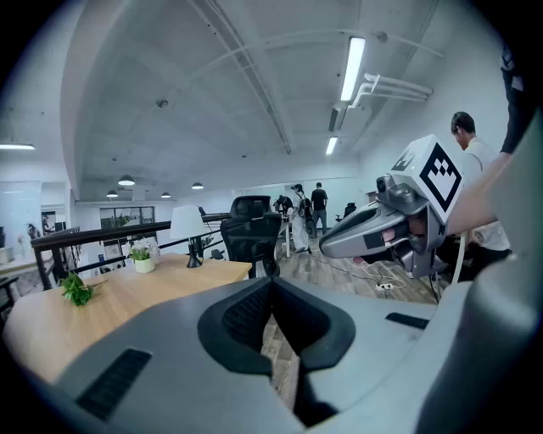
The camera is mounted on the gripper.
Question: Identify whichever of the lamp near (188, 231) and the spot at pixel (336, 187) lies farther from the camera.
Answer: The spot at pixel (336, 187)

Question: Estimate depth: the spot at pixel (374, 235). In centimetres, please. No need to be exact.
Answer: 13 cm

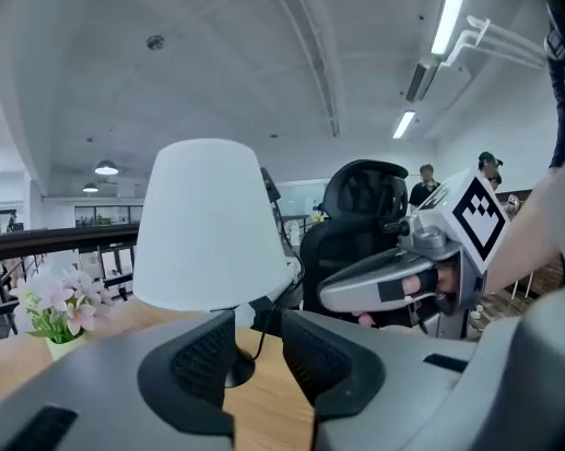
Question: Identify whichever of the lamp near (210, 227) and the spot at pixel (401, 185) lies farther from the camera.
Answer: The spot at pixel (401, 185)

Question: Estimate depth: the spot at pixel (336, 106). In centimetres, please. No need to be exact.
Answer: 328 cm

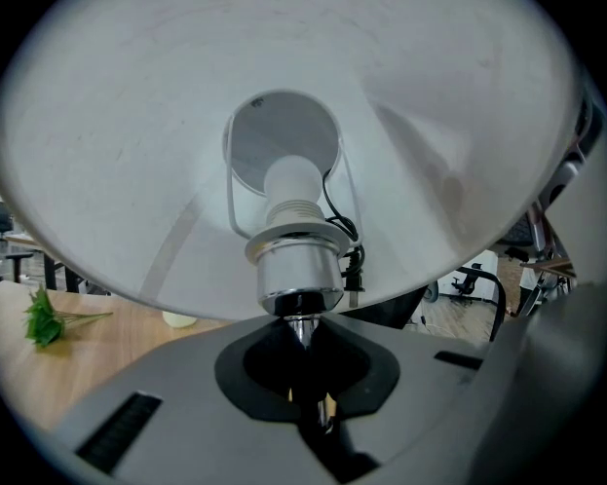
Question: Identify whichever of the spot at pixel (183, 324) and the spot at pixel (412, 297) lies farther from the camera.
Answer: The spot at pixel (412, 297)

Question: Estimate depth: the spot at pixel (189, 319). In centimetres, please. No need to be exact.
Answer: 40 cm

